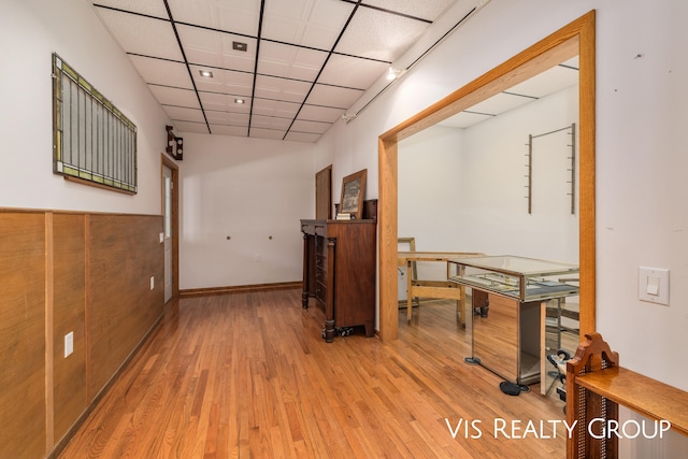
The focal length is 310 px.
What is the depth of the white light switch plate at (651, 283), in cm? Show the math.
Endpoints: (653, 267), (653, 303)
Physical size ~ 12.4 cm
Size in the image = 303 - 267 = 36 px
Depth = focal length * physical size / size in the image = 310 * 12.4 / 36 = 106.8 cm
